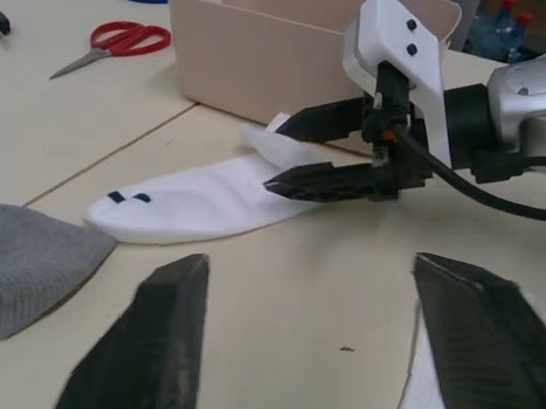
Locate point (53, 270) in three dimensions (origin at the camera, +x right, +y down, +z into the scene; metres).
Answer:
(-0.119, 0.036, 0.247)

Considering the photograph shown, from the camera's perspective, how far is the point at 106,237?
28.3 cm

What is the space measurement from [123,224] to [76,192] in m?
0.068

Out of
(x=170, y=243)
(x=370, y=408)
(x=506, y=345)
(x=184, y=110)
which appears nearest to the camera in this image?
(x=506, y=345)

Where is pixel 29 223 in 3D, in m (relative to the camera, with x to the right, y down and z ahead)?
(-0.141, 0.011, 0.266)

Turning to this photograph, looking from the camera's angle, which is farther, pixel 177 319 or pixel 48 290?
pixel 48 290

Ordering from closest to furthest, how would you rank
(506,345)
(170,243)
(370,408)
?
(506,345) < (370,408) < (170,243)

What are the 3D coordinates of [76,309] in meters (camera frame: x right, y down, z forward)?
(-0.109, 0.058, 0.252)

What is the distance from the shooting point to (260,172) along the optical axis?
1.123 ft

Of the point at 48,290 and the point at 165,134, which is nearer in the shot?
the point at 48,290

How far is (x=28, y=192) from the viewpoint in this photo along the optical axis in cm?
32.2

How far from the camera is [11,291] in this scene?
0.740 ft

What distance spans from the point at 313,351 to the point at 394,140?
0.117 metres

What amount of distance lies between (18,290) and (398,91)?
21.4cm

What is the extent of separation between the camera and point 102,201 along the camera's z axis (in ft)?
0.966

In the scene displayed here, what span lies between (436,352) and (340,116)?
0.249 m

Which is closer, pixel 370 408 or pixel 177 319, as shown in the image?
pixel 177 319

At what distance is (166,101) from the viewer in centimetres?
44.4

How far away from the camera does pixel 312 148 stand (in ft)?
1.281

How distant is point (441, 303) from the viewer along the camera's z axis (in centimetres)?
8.6

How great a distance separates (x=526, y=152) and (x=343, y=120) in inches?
4.63

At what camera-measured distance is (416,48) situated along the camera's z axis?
9.46 inches

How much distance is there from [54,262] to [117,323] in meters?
0.206
